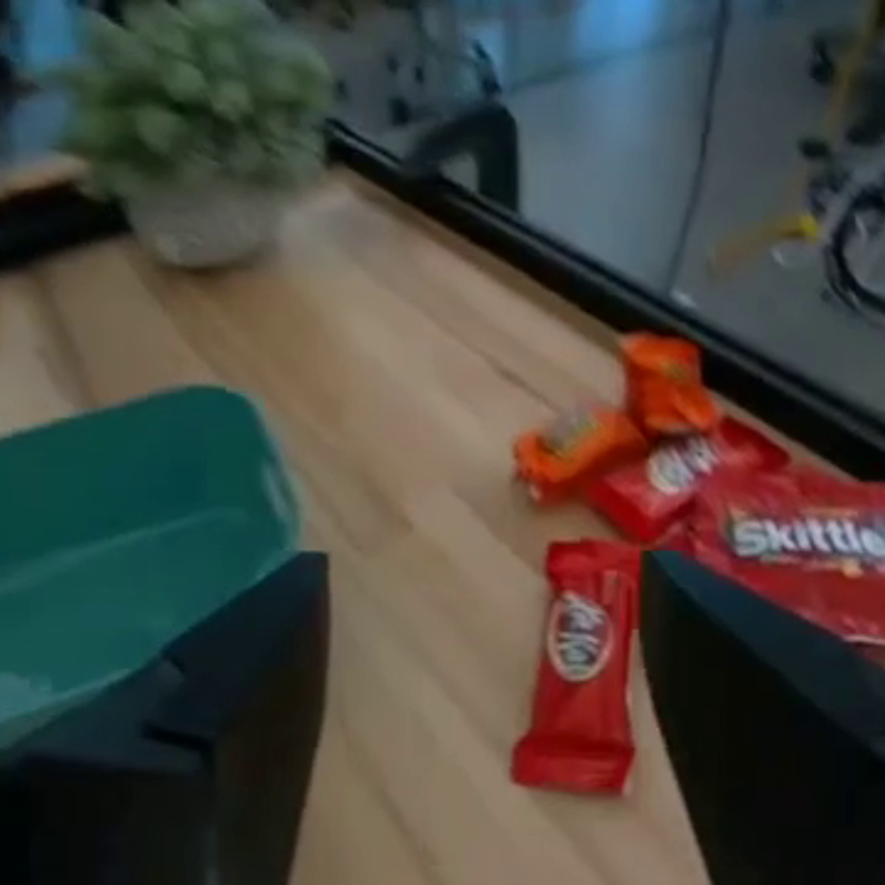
What's the forward offset of the tray at (18, 591) from the fingertips along the tool axis? -> 172 mm
In the tool frame, what is the left/right and up/down move toward the tray at (18, 591)? -> 157 mm to the left; 105 mm down
